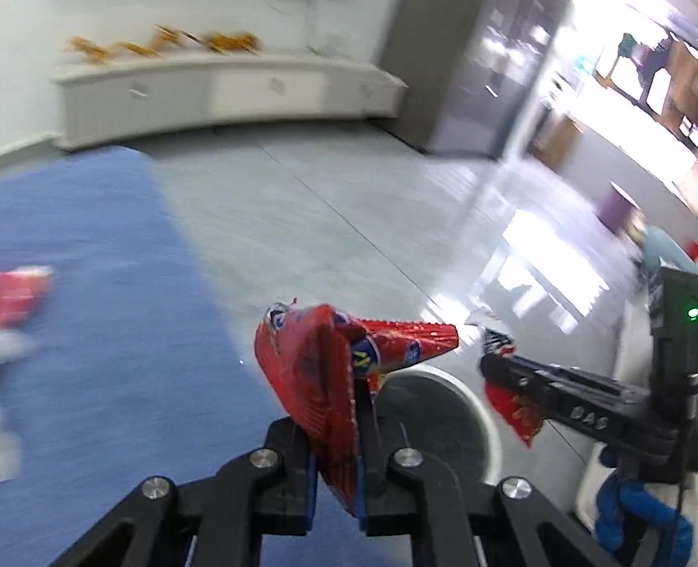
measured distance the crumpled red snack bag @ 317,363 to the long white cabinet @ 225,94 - 154 centimeters
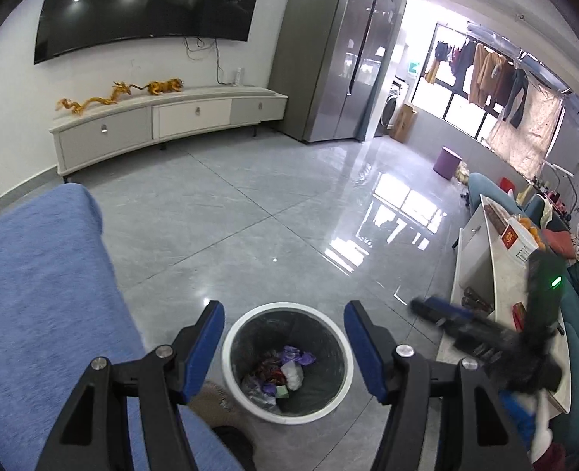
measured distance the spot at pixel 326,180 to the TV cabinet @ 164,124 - 114 centimeters
